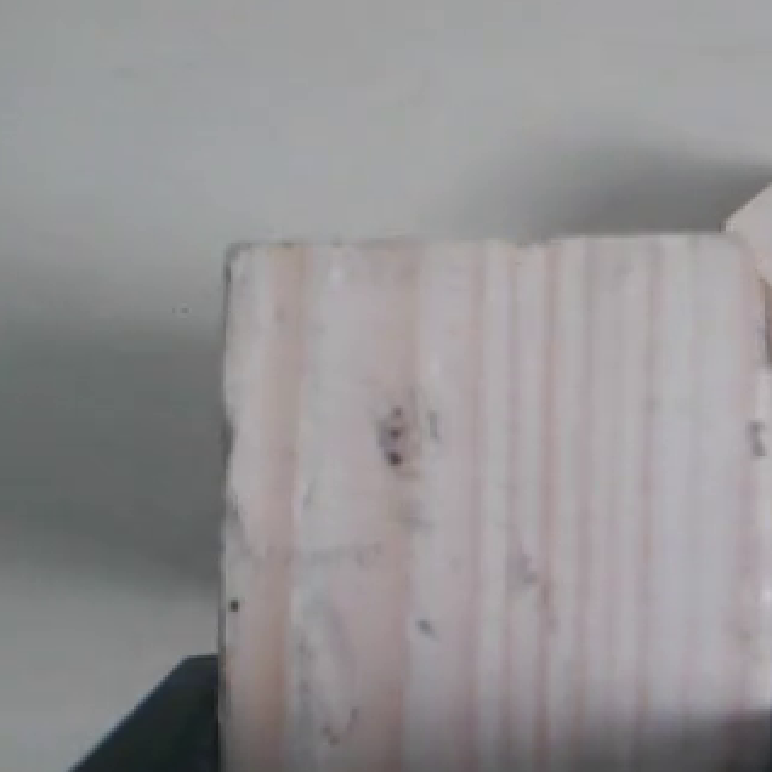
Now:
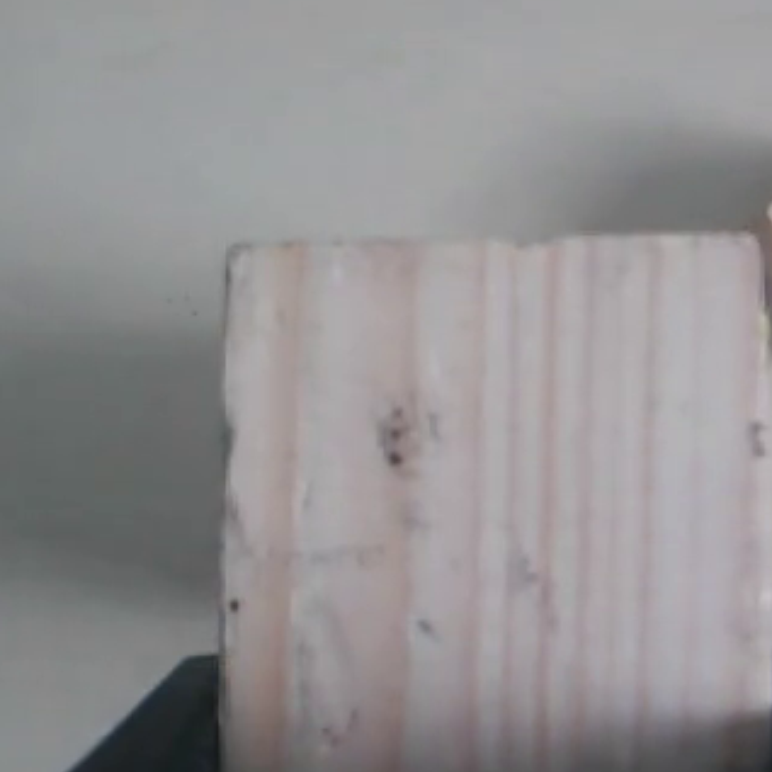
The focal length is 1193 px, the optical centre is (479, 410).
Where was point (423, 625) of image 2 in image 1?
moved
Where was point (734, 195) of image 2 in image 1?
[700, 209]
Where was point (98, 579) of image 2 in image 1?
[90, 560]
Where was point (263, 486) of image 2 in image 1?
moved
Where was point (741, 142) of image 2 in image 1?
[704, 161]
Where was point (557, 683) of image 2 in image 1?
moved
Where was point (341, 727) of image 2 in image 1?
moved
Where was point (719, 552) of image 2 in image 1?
moved
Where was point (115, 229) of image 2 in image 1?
[112, 230]
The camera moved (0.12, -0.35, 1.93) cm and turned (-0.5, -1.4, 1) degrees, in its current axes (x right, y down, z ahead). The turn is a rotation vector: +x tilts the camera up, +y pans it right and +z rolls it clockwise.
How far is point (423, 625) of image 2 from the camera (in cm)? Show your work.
Same point in image 1: it moved, so can't triangulate
Depth by eye ≈ 9.8 cm
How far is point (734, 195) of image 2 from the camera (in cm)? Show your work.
Same point in image 1: (700, 209)
Lens distortion: small
Without the rotation = (700, 209) rotated by (0.5, 1.4, -1) degrees = (727, 193)
Disparity in x = 727 − 734 = -7 px, too small to triangulate
Depth by eye ≈ 30.0 cm
